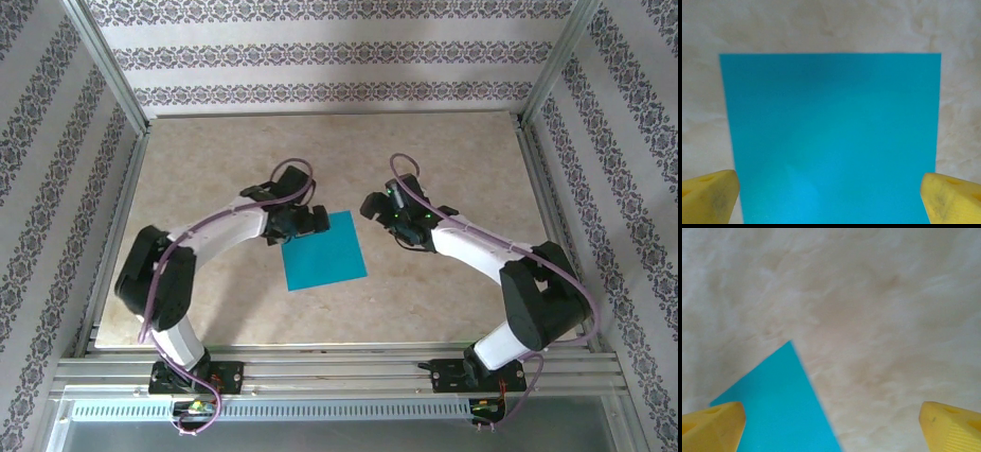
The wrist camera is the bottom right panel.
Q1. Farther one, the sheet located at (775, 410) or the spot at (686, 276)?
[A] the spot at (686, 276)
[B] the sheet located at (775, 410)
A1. A

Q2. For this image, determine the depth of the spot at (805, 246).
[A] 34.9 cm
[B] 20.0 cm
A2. B

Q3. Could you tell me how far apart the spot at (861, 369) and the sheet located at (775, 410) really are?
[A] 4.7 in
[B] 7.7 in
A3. A

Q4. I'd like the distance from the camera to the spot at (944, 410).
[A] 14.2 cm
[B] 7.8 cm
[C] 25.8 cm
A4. B

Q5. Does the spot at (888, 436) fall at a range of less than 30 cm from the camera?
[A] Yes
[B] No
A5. A

